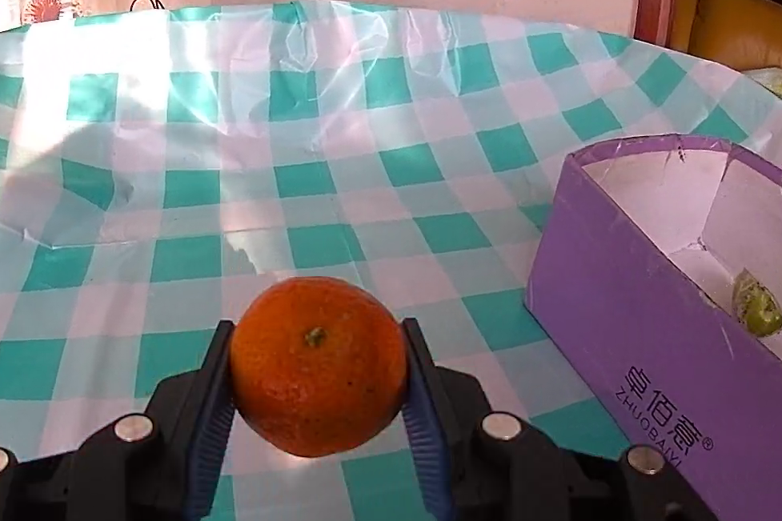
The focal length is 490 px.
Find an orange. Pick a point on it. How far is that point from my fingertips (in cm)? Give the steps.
Where the fingertips would meet: pixel (319, 341), depth ≈ 13.1 cm
Orange: pixel (315, 350), depth ≈ 9.3 cm
Ahead = object depth − fingertip depth = 9.3 − 13.1 = -3.8 cm
Right of the fingertips ≈ -0.1 cm
Down from the fingertips ≈ -0.8 cm
Distance = √(ahead² + right² + down²) = √((-3.8)² + (-0.1)² + (-0.8)²) = 3.9 cm
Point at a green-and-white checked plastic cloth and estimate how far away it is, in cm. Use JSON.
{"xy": [22, 230], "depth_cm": 36.6}
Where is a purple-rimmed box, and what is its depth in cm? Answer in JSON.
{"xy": [663, 386], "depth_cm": 19.4}
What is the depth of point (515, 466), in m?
0.065
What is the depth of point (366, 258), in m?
0.390
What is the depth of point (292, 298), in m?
0.103
